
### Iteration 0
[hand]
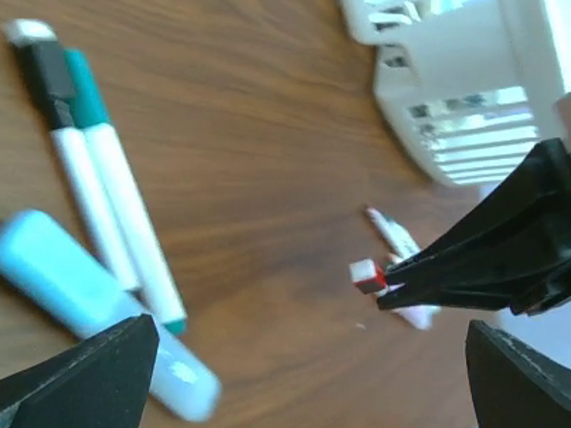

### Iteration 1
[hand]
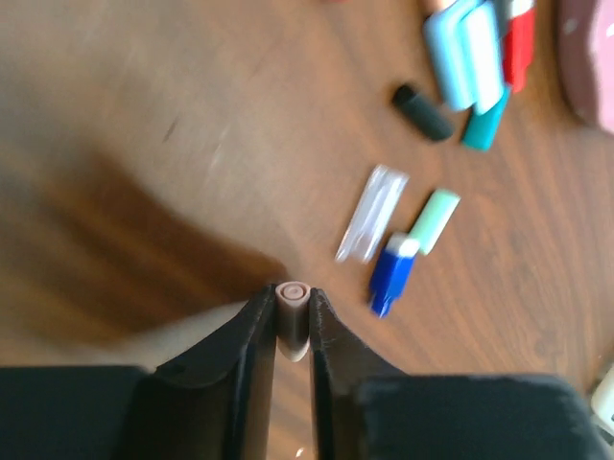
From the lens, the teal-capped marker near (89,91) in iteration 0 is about 22.6 centimetres away.
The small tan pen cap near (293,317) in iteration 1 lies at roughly 12.9 centimetres from the camera.
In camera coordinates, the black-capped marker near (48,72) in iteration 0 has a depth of 21.0 centimetres.
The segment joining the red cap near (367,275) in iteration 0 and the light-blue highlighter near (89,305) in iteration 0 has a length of 13.6 centimetres.
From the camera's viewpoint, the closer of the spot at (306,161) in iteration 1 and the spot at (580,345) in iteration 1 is the spot at (306,161) in iteration 1.
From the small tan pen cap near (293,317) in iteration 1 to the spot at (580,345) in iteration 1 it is 39.0 centimetres.
